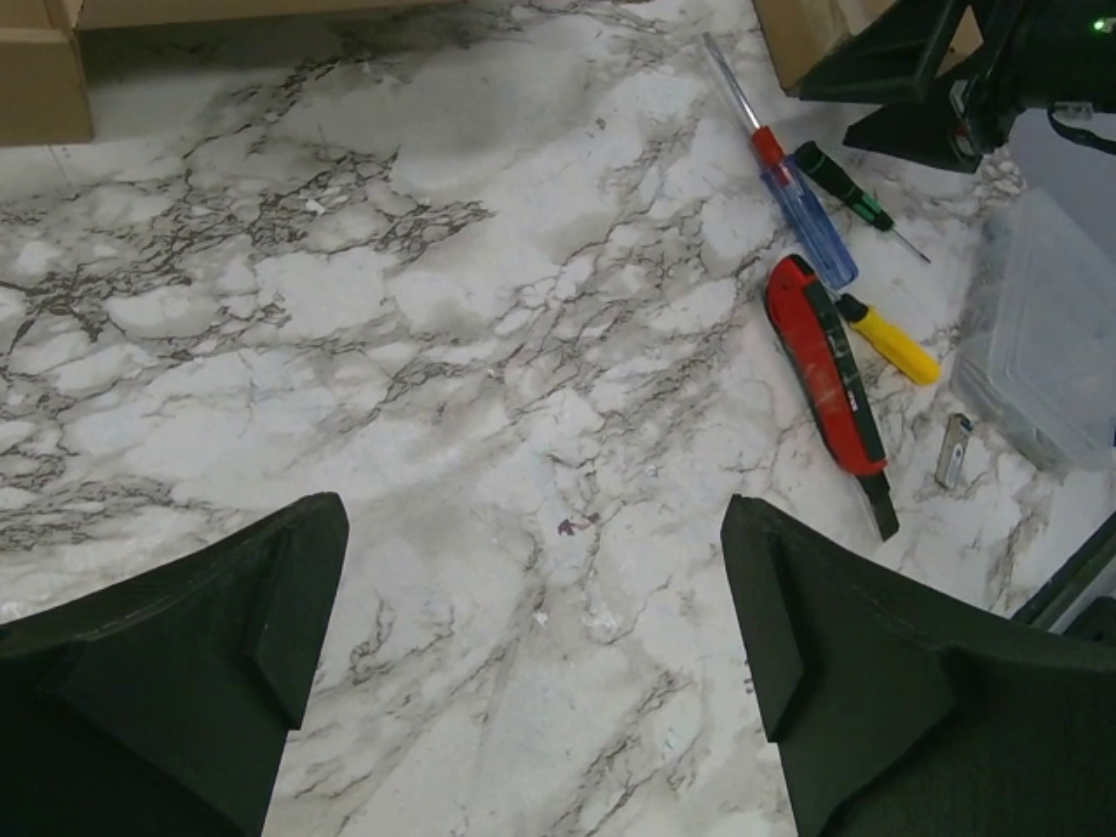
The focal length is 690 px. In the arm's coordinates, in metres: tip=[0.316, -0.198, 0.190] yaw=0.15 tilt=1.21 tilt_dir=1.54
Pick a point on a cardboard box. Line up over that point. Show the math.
Cardboard box: at (44, 100)
Spot straight below the gripper: (371, 572)
Offset right in the picture ≈ -0.142 m
Offset up in the picture ≈ 0.165 m
Picture right, in the arm's axes = (cos(yaw), sin(yaw)) = (cos(0.15), sin(0.15)) = (0.989, 0.149)
Picture up, in the arm's axes = (-sin(yaw), cos(yaw)) = (-0.149, 0.989)
Move = offset right × picture right + offset up × picture up = -0.142 × (0.989, 0.149) + 0.165 × (-0.149, 0.989) = (-0.165, 0.142) m
Goal = tip + move = (0.316, -0.198) + (-0.165, 0.142) = (0.151, -0.056) m
Distance to move = √((-0.165)² + 0.142²) = 0.218 m
Lined up already (within 0.02 m)? 0.218 ≥ 0.02, so no
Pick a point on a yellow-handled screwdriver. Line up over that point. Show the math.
Yellow-handled screwdriver: at (890, 339)
Spot straight below the gripper: (371, 572)
Offset right in the picture ≈ 0.337 m
Offset up in the picture ≈ 0.171 m
Picture right, in the arm's axes = (cos(yaw), sin(yaw)) = (cos(0.15), sin(0.15)) = (0.989, 0.149)
Picture up, in the arm's axes = (-sin(yaw), cos(yaw)) = (-0.149, 0.989)
Move = offset right × picture right + offset up × picture up = 0.337 × (0.989, 0.149) + 0.171 × (-0.149, 0.989) = (0.308, 0.219) m
Goal = tip + move = (0.316, -0.198) + (0.308, 0.219) = (0.624, 0.021) m
Distance to move = √(0.308² + 0.219²) = 0.378 m
Lined up already (within 0.02 m)? 0.378 ≥ 0.02, so no
